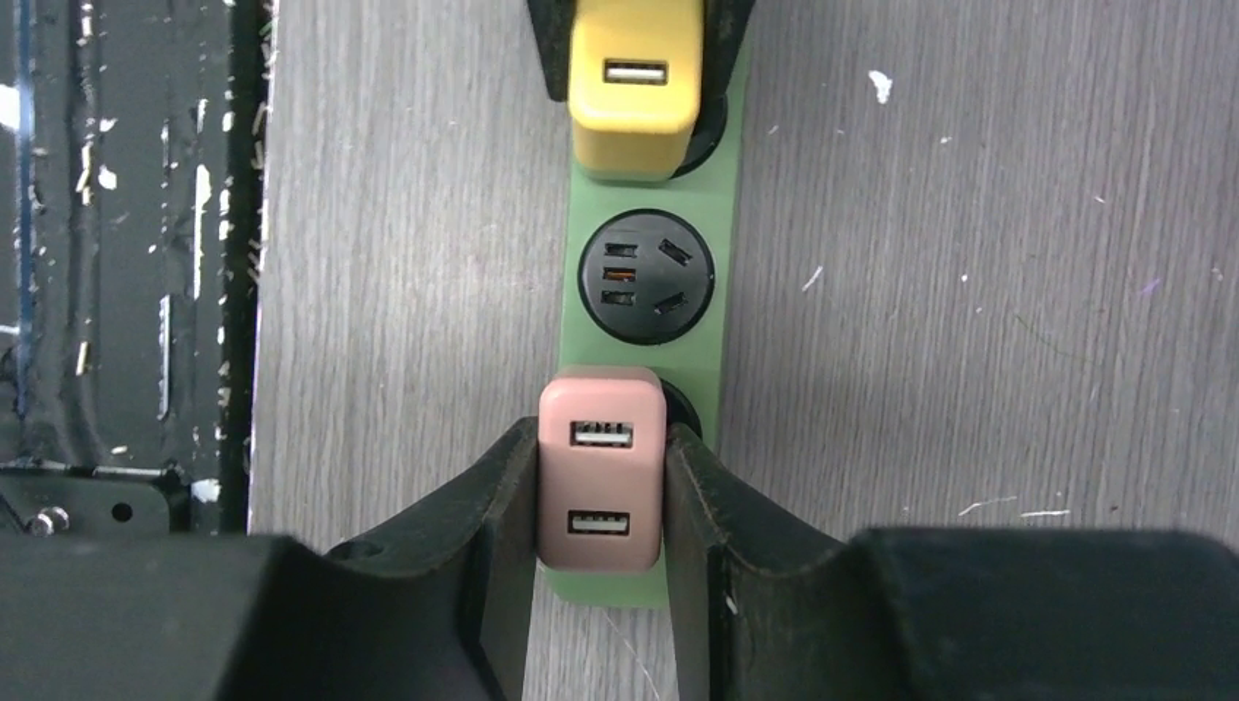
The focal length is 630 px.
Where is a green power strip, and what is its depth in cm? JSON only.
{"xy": [699, 196], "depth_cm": 17.0}
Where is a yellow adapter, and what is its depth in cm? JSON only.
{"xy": [639, 37], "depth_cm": 12.2}
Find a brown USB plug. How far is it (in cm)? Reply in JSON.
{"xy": [604, 405], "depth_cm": 12.4}
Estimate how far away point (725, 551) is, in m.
0.072
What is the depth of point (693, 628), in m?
0.093
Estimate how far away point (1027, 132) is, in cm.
20.2
